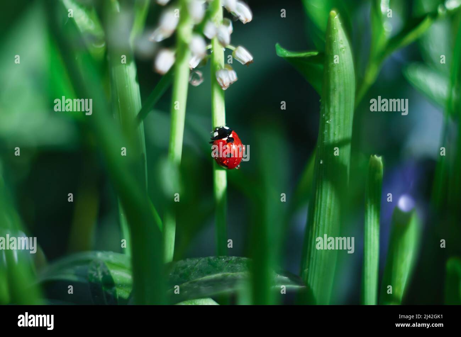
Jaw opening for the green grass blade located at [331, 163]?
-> 0.5 cm
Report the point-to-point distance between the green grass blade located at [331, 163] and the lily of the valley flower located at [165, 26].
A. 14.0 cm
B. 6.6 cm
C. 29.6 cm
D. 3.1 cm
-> D
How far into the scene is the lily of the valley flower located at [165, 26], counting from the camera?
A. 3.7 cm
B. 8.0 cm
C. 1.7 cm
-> B
